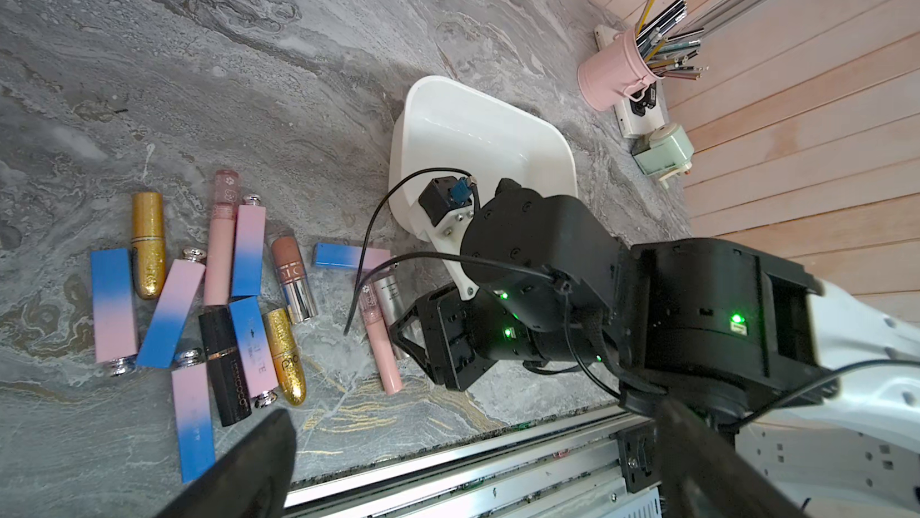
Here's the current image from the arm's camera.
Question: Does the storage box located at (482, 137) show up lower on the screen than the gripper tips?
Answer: Nope.

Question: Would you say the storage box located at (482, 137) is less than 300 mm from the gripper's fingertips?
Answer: Nope.

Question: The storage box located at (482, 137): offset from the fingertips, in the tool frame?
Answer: 9 mm right, then 55 mm down, then 408 mm forward.

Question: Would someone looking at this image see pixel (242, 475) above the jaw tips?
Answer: Nope.

